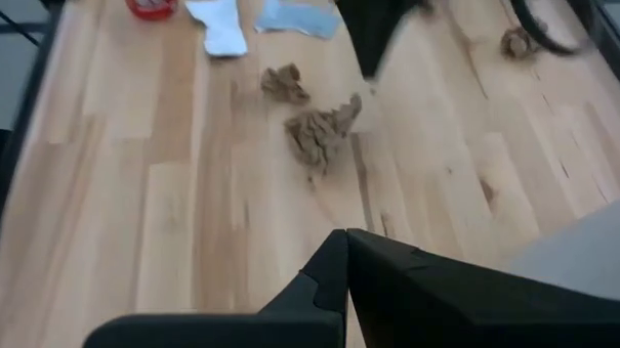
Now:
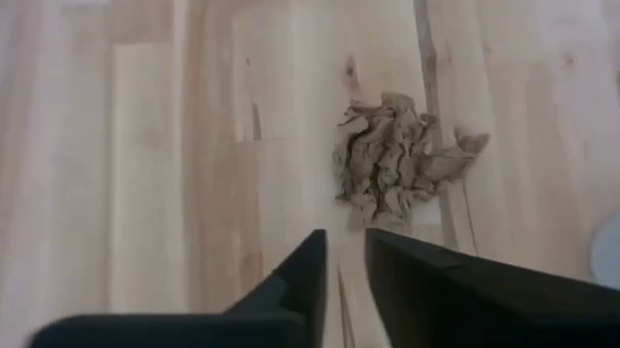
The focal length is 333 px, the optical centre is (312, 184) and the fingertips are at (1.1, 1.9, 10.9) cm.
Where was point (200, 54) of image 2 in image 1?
[209, 170]
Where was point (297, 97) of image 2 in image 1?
[275, 198]
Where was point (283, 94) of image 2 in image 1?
[265, 196]
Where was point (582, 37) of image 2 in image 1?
[455, 157]
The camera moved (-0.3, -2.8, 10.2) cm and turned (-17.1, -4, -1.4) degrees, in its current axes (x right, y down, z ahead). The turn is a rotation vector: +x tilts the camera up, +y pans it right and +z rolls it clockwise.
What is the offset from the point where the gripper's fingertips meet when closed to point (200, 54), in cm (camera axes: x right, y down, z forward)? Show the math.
Match in image 1: (209, 170)
Lens distortion: small
Without the rotation = (209, 170) rotated by (17.1, 4, 1.4) degrees = (230, 65)
Shift in x = 230 - 200 = 30 px
Pixels from centre = 230 - 312 = -82 px
Depth = (focal length * move right - pixels from centre * move ahead) / shift = (333 * (-0.3) - (-82) * 10.2) / 30 = (-99.9 - (-836.4)) / 30 = 736.5 / 30 = 24.6 cm
Right of the camera: about -8.4 cm
Down from the camera: about -9.6 cm
Offset = (right, down, depth) - fingertips = (-8.4, -9.6, 24.6) - (1.1, 1.9, 10.9) = (-9.5, -11.5, 13.7) cm
Between the fingers? no
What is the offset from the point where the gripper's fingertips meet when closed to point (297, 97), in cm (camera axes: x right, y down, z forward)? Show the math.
Match in image 1: (275, 198)
Lens distortion: small
Without the rotation = (275, 198) rotated by (17.1, 4, 1.4) degrees = (299, 96)
Shift in x = 299 - 297 = 2 px, too small to triangulate
Estimated depth: about 23.3 cm
Right of the camera = (x - centre x) * depth / focal length = (297 - 312) * 23.3 / 333 = -1.0 cm
Down from the camera = (y - centre y) * depth / focal length = (97 - 184) * 23.3 / 333 = -6.1 cm
Offset = (right, down, depth) - fingertips = (-1.0, -6.1, 23.3) - (1.1, 1.9, 10.9) = (-2.1, -8.0, 12.4) cm
Between the fingers? no
